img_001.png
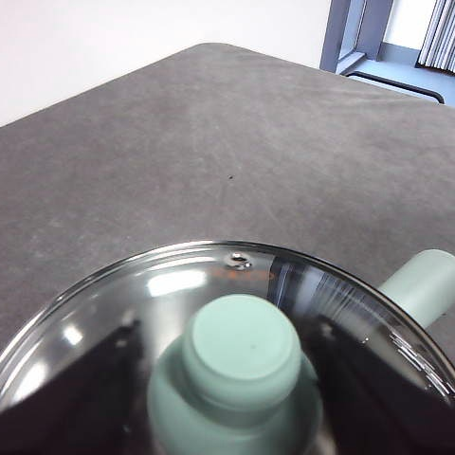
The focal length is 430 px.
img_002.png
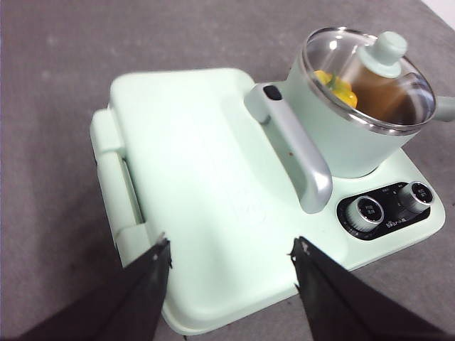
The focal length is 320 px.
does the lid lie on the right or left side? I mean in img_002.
right
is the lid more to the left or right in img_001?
left
